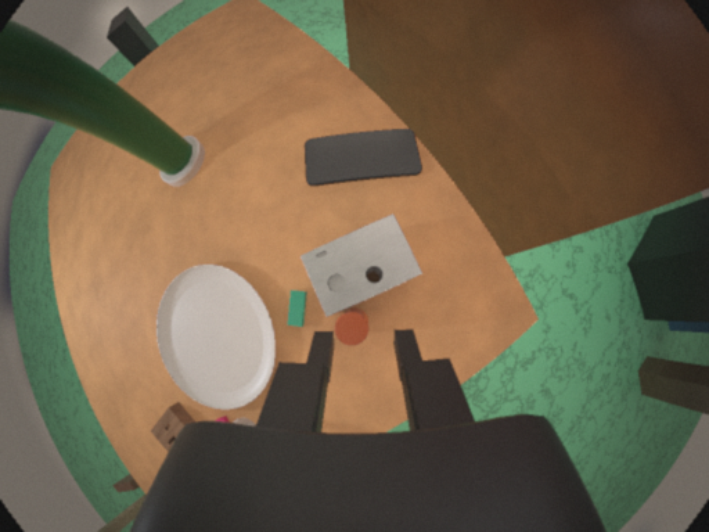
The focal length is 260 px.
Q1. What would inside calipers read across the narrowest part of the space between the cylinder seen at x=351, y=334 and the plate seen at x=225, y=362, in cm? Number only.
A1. 8.6

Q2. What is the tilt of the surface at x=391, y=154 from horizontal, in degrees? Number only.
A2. 0

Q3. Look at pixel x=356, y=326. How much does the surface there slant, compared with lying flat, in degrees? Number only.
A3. 1

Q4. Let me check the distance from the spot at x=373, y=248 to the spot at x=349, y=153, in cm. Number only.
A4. 16.2

